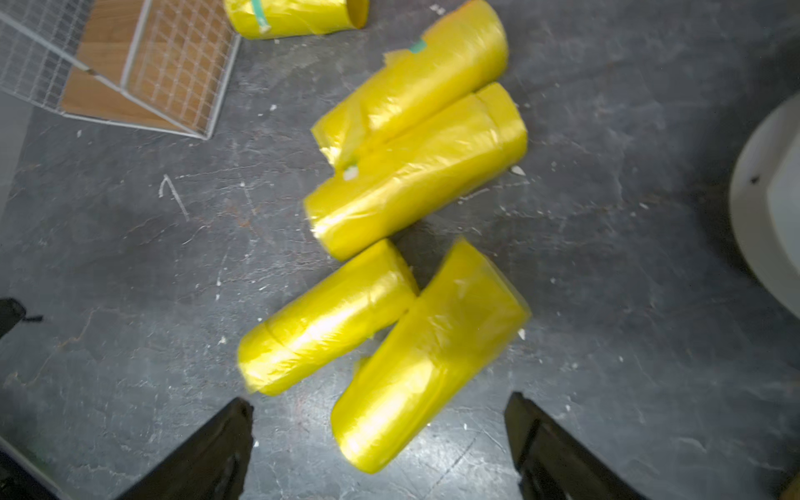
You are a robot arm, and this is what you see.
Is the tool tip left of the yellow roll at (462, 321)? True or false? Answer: True.
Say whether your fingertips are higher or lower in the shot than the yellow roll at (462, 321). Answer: Lower.
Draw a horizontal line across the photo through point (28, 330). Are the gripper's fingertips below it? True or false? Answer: True.
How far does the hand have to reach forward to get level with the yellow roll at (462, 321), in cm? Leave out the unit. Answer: 6
